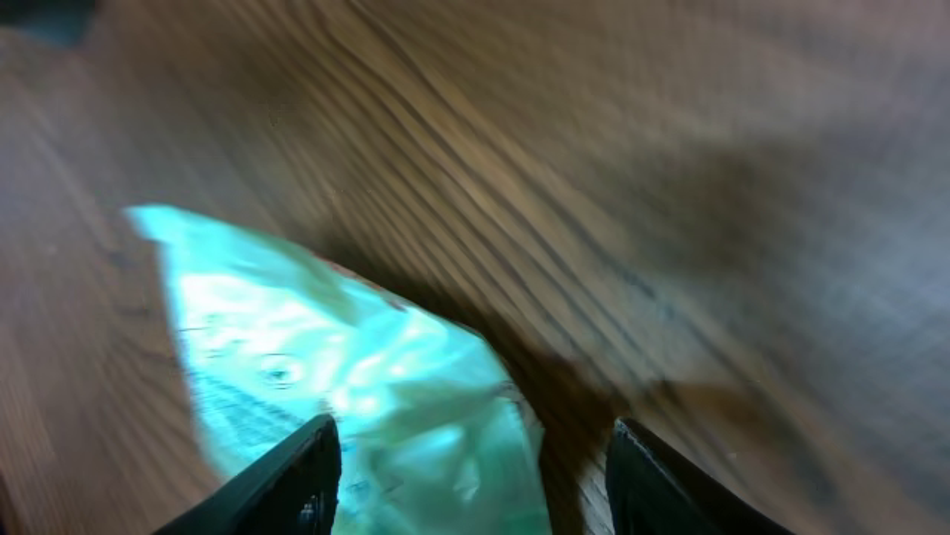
### State whether the teal packet near 305,344 appears left or right of the gripper.
left

### What is the projected distance from the fingertips to the teal packet near 305,344 along the approach direction in meters? Just the number.
0.025

